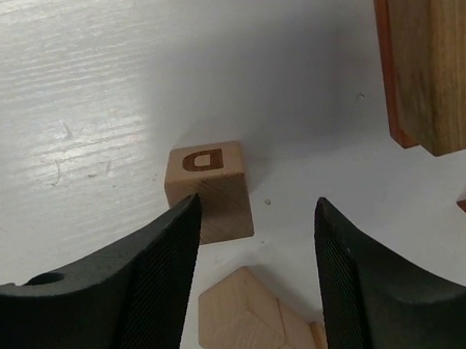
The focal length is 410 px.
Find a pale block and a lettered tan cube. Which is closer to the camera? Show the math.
Pale block: at (454, 12), depth ≈ 12.2 cm
Lettered tan cube: at (208, 171), depth ≈ 15.3 cm
Depths: 12.2 < 15.3
Closer to the camera: pale block
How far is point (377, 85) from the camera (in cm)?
17.6
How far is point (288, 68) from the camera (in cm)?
16.6
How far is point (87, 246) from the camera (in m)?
0.187
